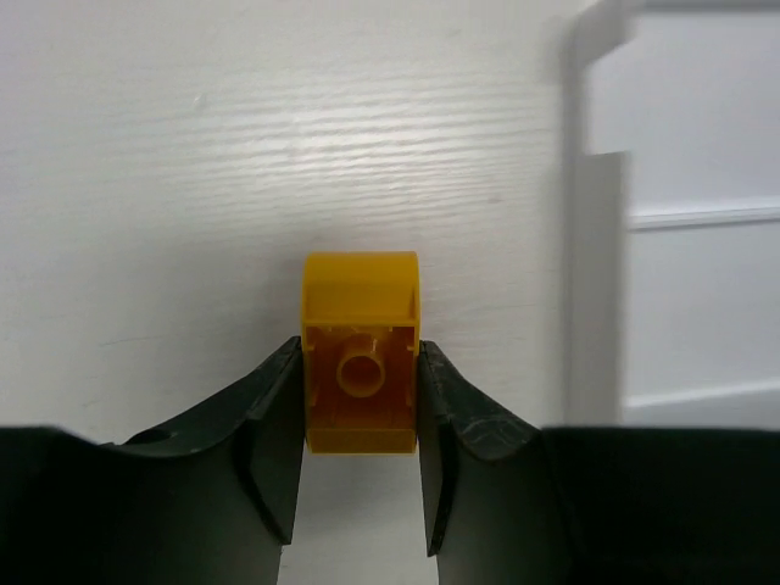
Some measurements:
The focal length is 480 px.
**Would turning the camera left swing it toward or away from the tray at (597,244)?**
Away from.

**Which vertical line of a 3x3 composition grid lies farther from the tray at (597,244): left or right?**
Left.

